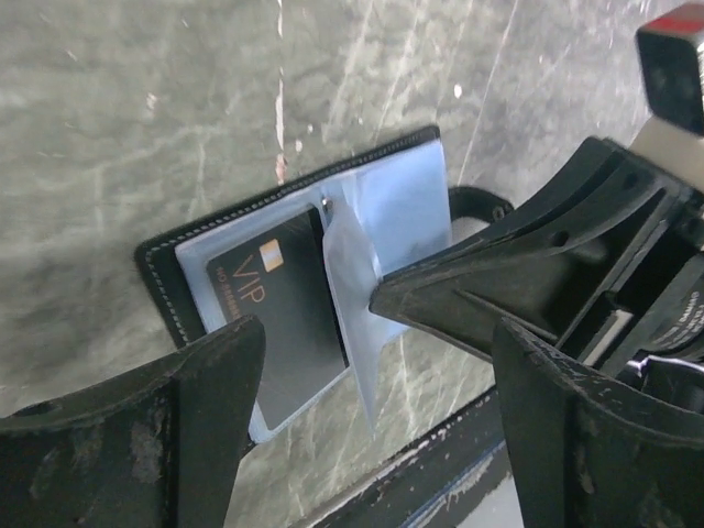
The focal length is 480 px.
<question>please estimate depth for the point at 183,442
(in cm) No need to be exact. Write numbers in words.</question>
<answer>ten centimetres</answer>
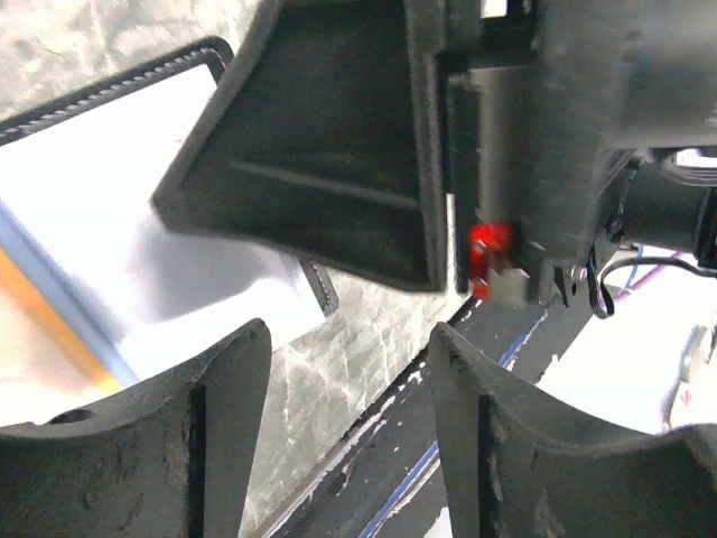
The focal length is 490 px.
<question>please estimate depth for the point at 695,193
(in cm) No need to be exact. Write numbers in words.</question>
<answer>thirty-two centimetres</answer>
